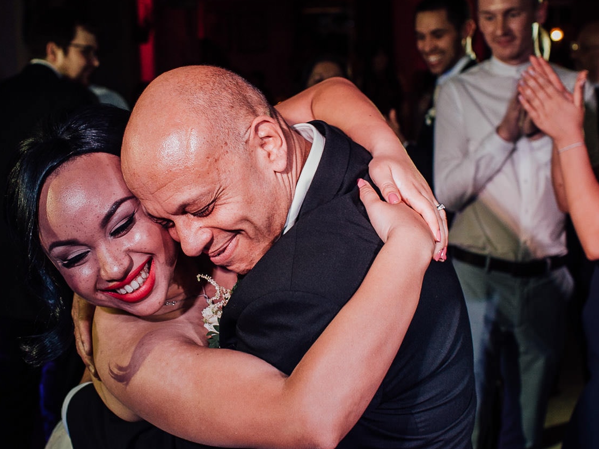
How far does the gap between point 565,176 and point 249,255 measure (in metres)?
1.32

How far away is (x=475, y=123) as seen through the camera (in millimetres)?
2943

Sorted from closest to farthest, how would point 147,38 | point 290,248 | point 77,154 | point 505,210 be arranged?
point 290,248 → point 77,154 → point 505,210 → point 147,38

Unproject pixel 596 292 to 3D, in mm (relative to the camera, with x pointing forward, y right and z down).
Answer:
(2380, 809, 186)

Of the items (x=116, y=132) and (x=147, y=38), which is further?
(x=147, y=38)

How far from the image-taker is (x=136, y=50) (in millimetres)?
10195

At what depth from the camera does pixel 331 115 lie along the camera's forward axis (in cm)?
167

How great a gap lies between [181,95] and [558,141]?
150 centimetres

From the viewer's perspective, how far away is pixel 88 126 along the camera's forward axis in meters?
1.48

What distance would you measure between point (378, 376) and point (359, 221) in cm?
24

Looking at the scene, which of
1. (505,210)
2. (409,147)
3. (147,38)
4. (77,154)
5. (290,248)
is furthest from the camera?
(147,38)

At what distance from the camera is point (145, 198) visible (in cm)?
124

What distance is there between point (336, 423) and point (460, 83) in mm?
2109

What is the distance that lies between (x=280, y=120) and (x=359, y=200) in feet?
0.58

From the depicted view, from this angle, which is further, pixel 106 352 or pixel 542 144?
pixel 542 144

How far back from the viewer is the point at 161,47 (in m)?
12.1

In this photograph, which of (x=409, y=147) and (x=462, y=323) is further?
(x=409, y=147)

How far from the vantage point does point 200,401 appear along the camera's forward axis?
1.20 m

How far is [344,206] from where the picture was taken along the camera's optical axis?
4.20 ft

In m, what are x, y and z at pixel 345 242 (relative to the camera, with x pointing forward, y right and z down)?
(1.24, 0.07, 0.03)

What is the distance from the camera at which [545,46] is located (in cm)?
365

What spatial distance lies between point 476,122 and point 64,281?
71.1 inches

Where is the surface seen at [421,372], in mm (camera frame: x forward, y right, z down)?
(1305, 185, 225)
